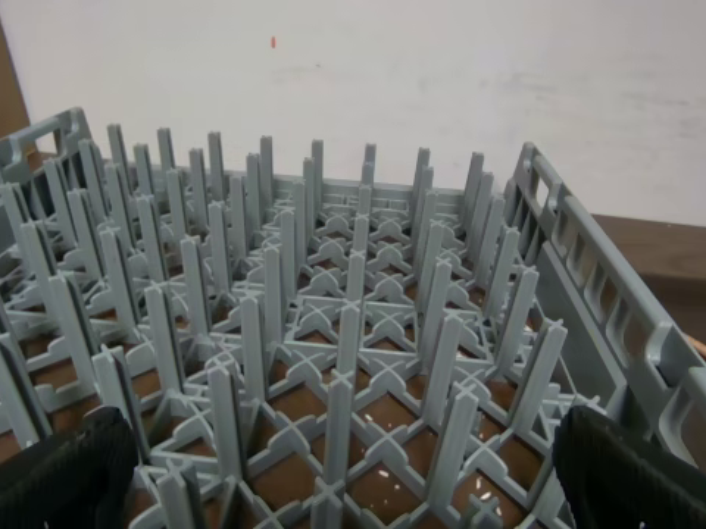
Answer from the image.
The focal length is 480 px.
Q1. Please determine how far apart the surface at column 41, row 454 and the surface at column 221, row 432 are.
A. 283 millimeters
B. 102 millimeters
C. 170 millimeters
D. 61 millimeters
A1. C. 170 millimeters

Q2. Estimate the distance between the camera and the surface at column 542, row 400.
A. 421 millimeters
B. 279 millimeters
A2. B. 279 millimeters

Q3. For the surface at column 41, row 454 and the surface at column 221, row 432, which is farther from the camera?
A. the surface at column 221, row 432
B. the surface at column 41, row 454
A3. A. the surface at column 221, row 432

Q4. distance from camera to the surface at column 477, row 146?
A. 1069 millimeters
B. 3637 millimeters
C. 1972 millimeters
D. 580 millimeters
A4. D. 580 millimeters

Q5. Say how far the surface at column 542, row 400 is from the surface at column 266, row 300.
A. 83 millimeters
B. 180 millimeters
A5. B. 180 millimeters

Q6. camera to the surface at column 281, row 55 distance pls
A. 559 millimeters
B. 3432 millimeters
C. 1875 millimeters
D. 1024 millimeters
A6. A. 559 millimeters

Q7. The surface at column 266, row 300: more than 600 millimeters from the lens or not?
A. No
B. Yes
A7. A. No

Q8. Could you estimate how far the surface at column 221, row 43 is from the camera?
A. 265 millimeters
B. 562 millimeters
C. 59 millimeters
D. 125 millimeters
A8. B. 562 millimeters

